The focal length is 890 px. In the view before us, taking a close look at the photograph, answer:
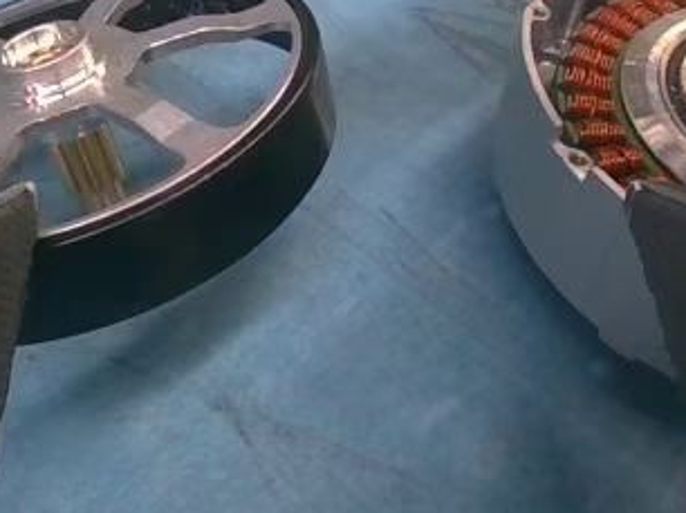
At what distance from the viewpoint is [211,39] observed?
0.457 feet

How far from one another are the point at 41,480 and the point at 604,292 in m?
0.08

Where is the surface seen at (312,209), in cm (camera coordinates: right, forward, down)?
(-0.5, 15.6, -0.8)

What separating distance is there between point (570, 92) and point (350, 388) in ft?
0.19

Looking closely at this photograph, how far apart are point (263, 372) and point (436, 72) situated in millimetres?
79

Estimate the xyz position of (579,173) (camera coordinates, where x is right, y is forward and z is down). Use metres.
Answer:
(0.032, 0.122, -0.011)

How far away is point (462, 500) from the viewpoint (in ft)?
0.41

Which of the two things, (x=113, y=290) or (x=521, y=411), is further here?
(x=521, y=411)

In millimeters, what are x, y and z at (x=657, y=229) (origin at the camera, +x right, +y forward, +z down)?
(33, 98, -3)

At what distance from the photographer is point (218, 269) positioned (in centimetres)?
11.5

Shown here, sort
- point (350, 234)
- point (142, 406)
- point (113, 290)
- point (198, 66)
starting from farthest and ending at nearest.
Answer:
point (198, 66), point (350, 234), point (142, 406), point (113, 290)

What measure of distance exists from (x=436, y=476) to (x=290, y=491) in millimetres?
20

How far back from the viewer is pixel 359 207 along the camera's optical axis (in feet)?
0.52

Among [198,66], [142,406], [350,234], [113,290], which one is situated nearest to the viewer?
[113,290]

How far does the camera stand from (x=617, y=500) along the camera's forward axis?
0.418ft

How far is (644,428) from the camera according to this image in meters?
0.14

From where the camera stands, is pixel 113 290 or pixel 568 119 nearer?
pixel 113 290

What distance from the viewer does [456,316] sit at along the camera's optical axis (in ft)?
0.47

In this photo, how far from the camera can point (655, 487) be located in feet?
0.42

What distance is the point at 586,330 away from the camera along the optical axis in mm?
145

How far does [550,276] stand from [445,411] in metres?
0.03

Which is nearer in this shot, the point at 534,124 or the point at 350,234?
the point at 534,124
